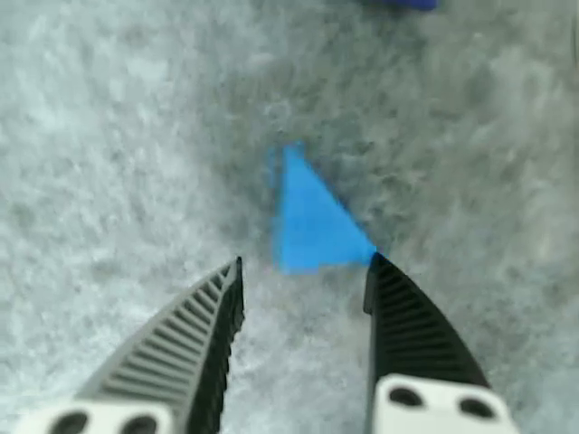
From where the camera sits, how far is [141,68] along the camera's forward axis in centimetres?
10.9

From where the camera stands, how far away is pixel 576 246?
0.432 ft

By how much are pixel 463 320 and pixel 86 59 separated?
0.142 meters

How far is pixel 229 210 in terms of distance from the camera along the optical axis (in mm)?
125

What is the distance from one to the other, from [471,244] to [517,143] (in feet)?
0.109

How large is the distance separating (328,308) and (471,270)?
1.91 inches

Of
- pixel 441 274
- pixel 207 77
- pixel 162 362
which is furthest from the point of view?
pixel 441 274

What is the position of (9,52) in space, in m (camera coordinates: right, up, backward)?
(-0.073, 0.044, -0.107)

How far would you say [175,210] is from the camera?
0.124 meters

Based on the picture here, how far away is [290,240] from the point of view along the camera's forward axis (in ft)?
0.400

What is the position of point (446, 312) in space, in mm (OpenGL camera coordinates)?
(54, -32, -140)

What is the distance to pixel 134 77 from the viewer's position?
0.110 m

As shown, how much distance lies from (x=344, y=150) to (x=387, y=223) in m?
0.027

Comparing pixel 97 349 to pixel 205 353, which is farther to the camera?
pixel 97 349

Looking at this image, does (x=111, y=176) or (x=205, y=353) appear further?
(x=111, y=176)

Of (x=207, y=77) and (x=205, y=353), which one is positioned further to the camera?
(x=207, y=77)

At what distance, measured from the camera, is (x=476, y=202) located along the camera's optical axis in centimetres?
12.5

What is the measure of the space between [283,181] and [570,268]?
0.099 meters

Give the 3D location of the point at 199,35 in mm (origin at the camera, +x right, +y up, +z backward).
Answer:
(-23, 48, -107)

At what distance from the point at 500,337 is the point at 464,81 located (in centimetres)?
9.0

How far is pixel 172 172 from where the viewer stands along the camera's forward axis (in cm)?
12.0

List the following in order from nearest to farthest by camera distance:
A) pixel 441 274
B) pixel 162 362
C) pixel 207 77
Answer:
pixel 162 362 < pixel 207 77 < pixel 441 274

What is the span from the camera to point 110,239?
127 mm
